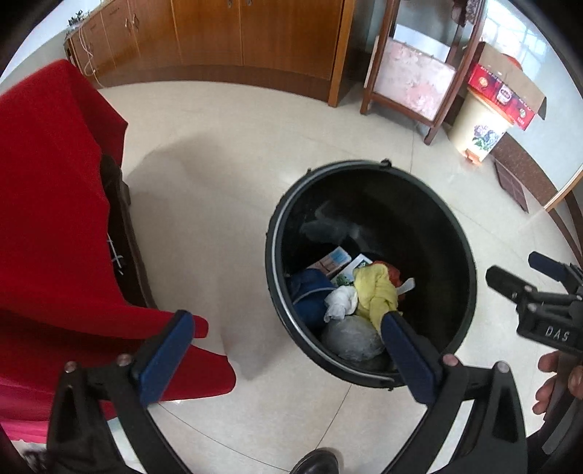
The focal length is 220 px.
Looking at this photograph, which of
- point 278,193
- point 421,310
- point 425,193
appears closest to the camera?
point 425,193

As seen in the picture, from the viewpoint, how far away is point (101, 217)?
0.770 ft

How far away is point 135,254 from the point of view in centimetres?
34.9

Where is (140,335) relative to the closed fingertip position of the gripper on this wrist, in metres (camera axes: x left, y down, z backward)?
(0.114, 0.033, -0.009)

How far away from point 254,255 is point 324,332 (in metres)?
0.238

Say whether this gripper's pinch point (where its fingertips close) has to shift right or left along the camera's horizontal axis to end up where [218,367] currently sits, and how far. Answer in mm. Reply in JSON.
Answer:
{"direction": "left", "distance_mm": 101}

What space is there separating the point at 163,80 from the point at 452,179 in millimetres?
1535

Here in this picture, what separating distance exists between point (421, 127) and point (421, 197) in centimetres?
80.2

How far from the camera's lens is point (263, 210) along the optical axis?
50.7 centimetres

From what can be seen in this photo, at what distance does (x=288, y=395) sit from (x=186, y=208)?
0.471 meters

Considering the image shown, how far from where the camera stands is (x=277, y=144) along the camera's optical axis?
611 mm

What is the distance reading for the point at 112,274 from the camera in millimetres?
215

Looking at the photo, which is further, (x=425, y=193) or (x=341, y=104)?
(x=341, y=104)

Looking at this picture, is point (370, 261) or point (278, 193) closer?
point (370, 261)

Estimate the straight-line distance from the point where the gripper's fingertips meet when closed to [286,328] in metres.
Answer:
0.046

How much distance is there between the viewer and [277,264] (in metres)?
0.187

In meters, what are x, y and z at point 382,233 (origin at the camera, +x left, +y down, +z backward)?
(-0.166, -0.026, -0.351)

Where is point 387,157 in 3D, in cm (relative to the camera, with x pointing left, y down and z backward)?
(-33.1, -29.4, -61.8)

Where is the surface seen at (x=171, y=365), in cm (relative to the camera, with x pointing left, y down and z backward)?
(4.9, 5.0, -7.8)

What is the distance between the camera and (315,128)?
0.659 m

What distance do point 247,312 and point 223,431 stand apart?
25.0cm

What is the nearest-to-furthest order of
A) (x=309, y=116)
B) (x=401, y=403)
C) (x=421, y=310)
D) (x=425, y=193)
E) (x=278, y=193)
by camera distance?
(x=425, y=193) → (x=421, y=310) → (x=401, y=403) → (x=278, y=193) → (x=309, y=116)

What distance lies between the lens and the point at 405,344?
7.8 cm

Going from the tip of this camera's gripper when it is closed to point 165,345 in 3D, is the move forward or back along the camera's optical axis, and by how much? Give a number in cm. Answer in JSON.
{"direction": "back", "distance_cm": 5.5}

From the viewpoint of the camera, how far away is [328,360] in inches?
6.02

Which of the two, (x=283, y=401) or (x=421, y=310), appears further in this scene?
(x=283, y=401)

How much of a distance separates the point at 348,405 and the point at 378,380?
27.5cm
